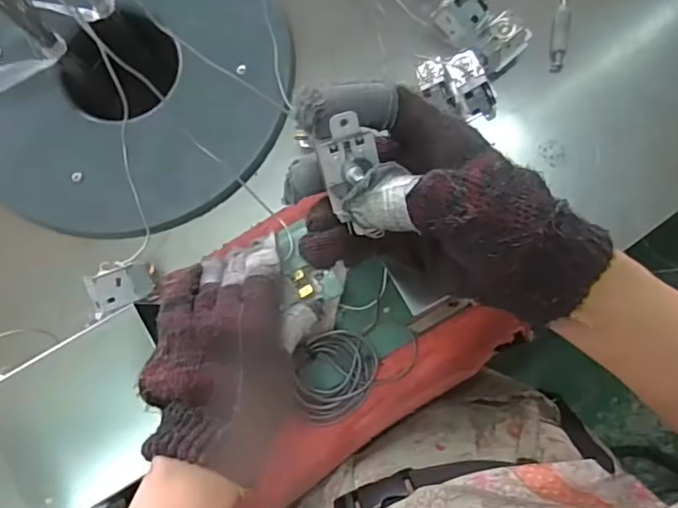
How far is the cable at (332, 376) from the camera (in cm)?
46.1
